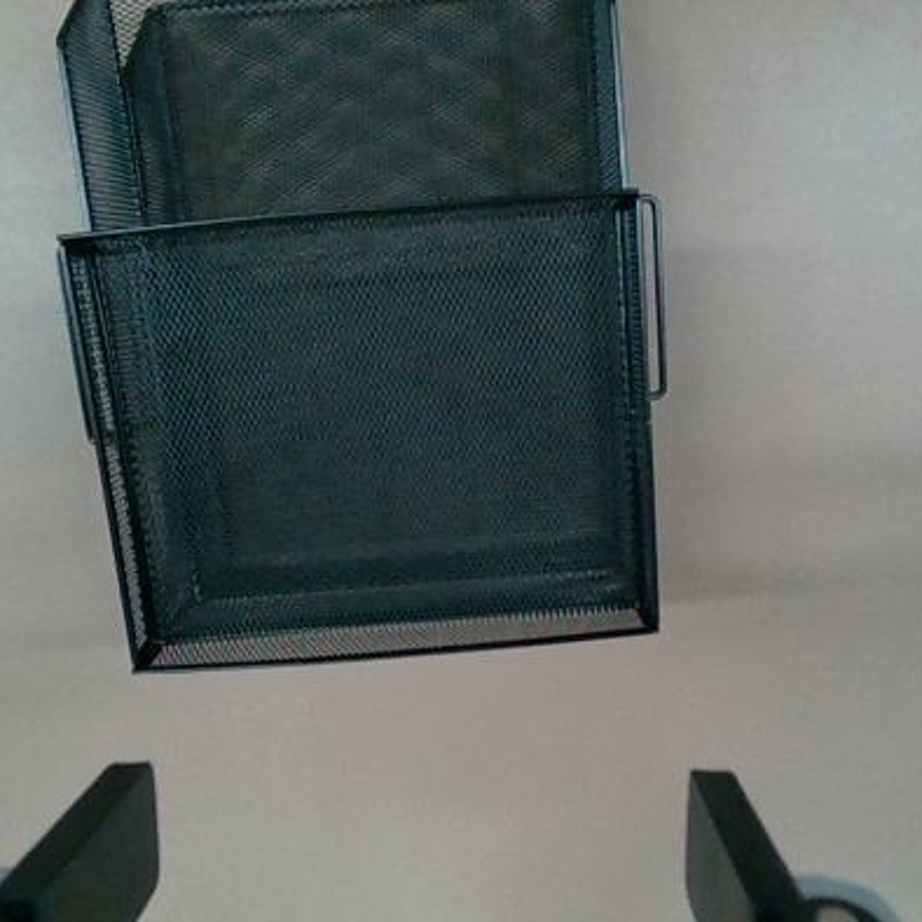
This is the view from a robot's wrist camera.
Operator: In gripper terms, how much left/right and up/down until the tool tip points at the basket at (370, 293) (mm)? Leave out the unit. Count right and up as positive.
Robot: [-55, 115]
Operator: What's the remaining forward stroke to the basket at (370, 293) (mm)? Leave out the unit.
Robot: 383
